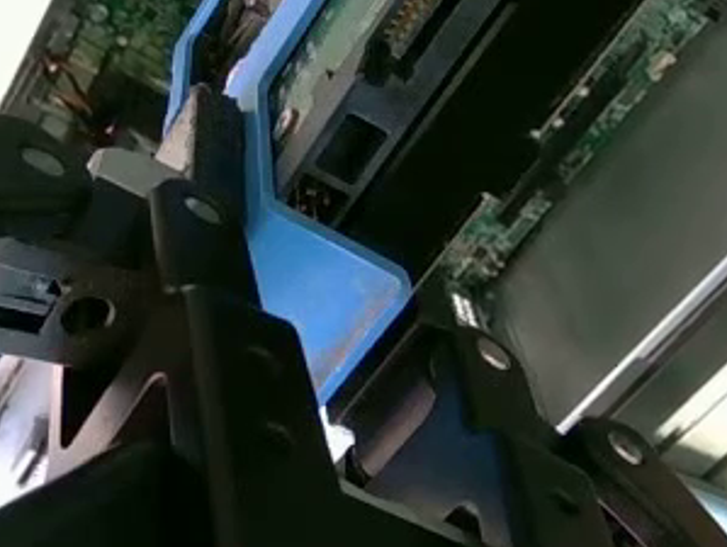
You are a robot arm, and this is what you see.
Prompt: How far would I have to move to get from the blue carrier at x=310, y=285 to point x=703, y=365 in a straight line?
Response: 0.253 metres

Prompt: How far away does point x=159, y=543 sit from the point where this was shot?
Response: 0.075 metres

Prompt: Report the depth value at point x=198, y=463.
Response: 0.077 metres

